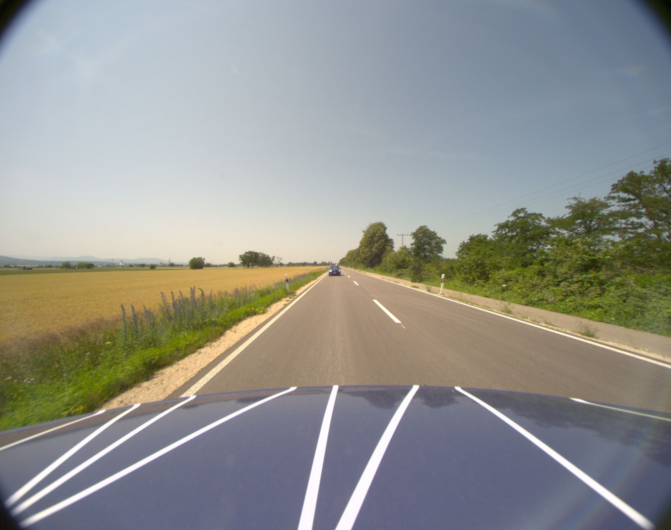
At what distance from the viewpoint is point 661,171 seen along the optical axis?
24557 millimetres

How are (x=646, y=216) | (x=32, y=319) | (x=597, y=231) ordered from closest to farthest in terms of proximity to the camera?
(x=32, y=319) < (x=646, y=216) < (x=597, y=231)

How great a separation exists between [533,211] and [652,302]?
144ft

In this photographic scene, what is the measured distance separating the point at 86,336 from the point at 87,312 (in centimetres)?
1052

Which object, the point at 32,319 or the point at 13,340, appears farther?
the point at 32,319

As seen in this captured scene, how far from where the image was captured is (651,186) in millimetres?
27268

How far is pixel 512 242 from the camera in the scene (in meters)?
40.4

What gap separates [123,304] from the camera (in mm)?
14060

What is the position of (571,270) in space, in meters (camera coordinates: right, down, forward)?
(10.53, 0.26, 10.57)

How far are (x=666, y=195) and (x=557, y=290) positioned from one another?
31.9m

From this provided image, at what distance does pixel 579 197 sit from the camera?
118 feet

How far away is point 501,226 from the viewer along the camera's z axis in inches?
1766

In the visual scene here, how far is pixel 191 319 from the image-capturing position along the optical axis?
6393 millimetres

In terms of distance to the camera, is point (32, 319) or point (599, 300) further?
point (32, 319)

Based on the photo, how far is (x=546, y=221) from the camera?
3878cm

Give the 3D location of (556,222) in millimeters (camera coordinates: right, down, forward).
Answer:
(34245, -6552, 36883)

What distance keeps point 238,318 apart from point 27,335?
6892 millimetres

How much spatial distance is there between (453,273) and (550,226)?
2896cm

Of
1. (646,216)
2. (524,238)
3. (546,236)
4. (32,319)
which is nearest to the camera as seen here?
(32,319)

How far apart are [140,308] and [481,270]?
2115 cm

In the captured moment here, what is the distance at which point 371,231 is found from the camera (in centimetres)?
7694

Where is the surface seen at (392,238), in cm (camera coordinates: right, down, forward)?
(1880, -890, 7859)

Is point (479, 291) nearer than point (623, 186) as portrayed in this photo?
Yes
